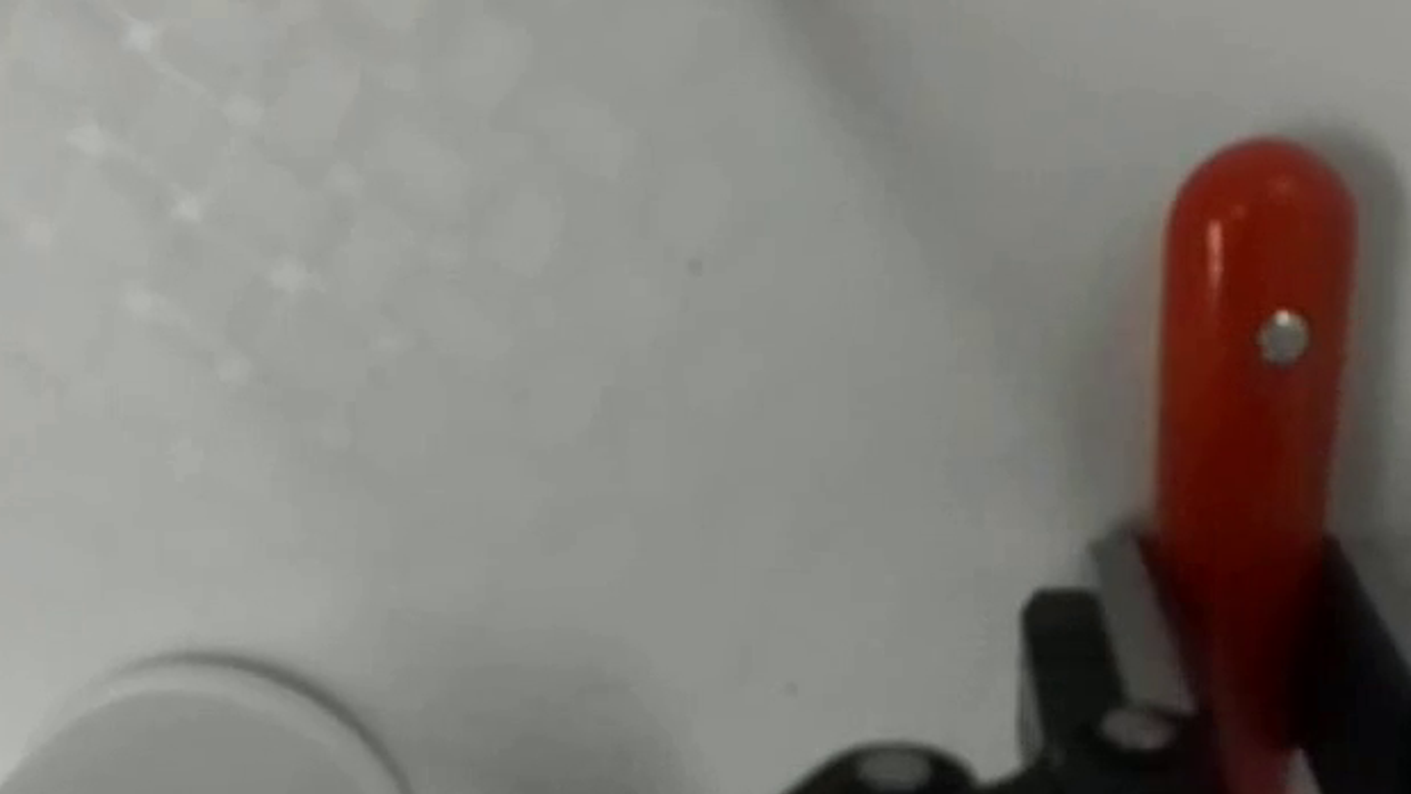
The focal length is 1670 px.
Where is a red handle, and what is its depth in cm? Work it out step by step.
Pixel: (1254, 270)
Opposite edges: (1155, 482), (1331, 494)
Apparent span = sqrt((1331 - 1155)**2 + (494 - 482)**2) = 176 px
Physical span ~ 1.7 cm
Distance = focal length * physical span / apparent span = 1670 * 1.7 / 176 = 16.1 cm
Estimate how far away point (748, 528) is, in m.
0.176
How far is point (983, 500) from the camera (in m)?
0.173
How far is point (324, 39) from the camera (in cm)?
16.3
